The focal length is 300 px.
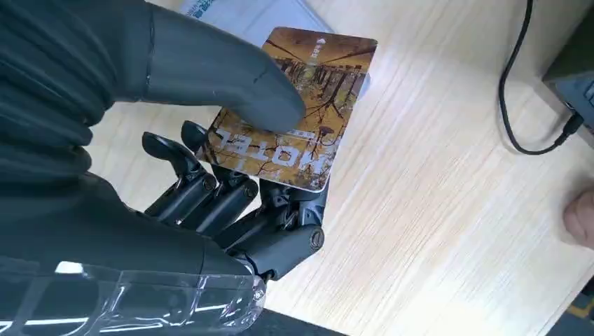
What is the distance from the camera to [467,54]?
0.838 ft

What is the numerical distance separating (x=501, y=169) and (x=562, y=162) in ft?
0.28

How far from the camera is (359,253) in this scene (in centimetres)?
28.1

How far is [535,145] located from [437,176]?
118 millimetres

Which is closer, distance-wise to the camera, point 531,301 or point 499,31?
point 499,31

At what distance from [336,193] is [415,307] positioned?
16.6cm

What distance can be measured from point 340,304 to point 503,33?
0.936 ft

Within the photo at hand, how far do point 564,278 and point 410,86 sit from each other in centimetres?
34.0

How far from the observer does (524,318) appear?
1.222 ft

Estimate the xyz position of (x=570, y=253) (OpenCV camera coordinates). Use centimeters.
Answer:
(33.5, 10.2, 36.8)

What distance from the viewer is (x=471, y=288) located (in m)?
0.33

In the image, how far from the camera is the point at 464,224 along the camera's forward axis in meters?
0.31

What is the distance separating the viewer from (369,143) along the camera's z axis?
0.25 m

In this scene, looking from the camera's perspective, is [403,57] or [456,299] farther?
[456,299]

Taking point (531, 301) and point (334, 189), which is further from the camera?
point (531, 301)

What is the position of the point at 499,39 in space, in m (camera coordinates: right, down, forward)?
(0.175, -0.113, 0.259)

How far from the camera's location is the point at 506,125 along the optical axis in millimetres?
282

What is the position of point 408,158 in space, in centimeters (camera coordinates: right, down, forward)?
(9.8, -1.0, 26.8)

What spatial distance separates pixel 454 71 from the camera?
25.7 cm

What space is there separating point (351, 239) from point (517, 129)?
195 mm

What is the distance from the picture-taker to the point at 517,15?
25.7cm
